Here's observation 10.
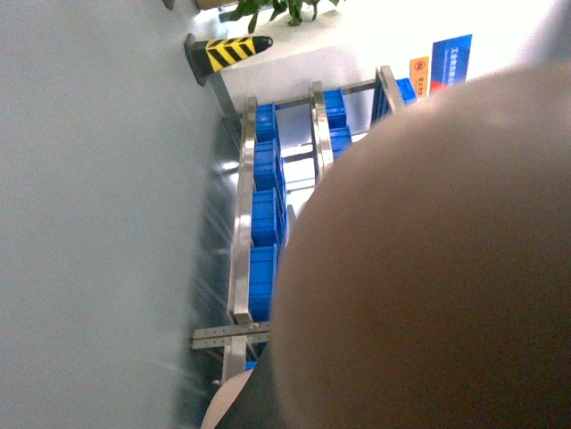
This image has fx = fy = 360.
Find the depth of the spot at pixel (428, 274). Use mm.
About 57 millimeters

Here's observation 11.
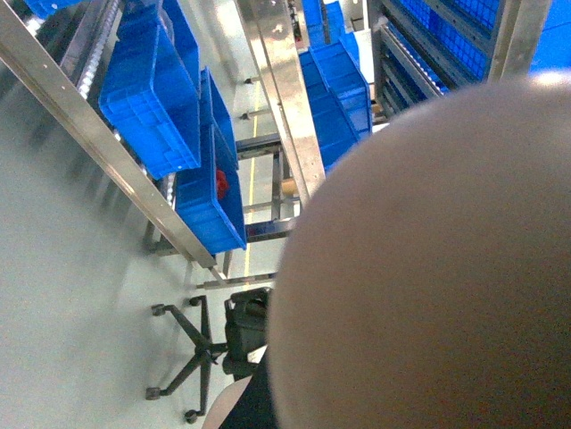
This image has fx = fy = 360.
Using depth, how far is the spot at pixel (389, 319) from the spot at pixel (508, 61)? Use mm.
About 968 millimeters

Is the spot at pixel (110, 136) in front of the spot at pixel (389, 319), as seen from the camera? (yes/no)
No

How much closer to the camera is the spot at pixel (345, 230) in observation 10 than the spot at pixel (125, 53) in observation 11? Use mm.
1052 millimeters

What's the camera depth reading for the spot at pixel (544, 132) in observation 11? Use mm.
About 63 millimeters

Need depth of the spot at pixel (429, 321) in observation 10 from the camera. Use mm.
About 56 millimeters

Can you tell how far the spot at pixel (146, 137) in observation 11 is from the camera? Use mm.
About 1030 millimeters

